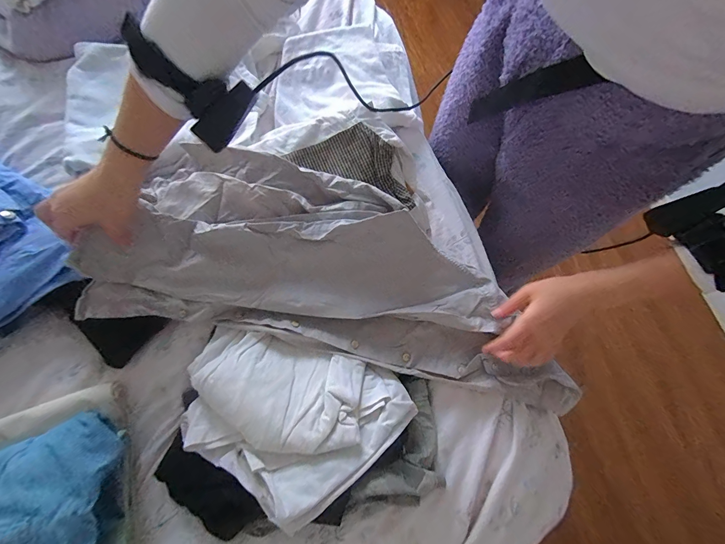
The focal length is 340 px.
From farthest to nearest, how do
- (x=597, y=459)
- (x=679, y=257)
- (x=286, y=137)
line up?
(x=597, y=459) → (x=286, y=137) → (x=679, y=257)

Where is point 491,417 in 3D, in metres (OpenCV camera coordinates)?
(0.182, 0.206, 0.476)

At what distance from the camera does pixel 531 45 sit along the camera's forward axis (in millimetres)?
389

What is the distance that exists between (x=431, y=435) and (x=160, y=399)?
0.38 m

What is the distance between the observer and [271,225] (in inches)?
18.58

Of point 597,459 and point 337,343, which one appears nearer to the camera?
point 337,343

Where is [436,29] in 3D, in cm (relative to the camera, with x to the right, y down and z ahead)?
(36.7, -119.7, 165.9)

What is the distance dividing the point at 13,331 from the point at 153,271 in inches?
9.08

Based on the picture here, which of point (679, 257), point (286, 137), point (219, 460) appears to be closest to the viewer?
point (679, 257)

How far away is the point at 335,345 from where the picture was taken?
482 millimetres

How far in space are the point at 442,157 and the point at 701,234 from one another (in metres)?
0.38

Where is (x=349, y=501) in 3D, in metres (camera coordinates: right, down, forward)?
(-0.015, 0.278, 0.408)

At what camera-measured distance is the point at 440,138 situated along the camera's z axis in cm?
60.5

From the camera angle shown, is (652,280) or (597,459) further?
(597,459)

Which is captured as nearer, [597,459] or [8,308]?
[8,308]

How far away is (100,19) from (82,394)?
26.84 inches

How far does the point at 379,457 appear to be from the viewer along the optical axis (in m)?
0.42

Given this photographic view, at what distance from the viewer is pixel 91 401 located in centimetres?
45.5

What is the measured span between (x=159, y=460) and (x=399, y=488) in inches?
12.80

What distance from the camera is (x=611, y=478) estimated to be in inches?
43.93

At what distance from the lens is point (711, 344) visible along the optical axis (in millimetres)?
1252

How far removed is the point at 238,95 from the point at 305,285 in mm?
251

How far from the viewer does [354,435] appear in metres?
0.42
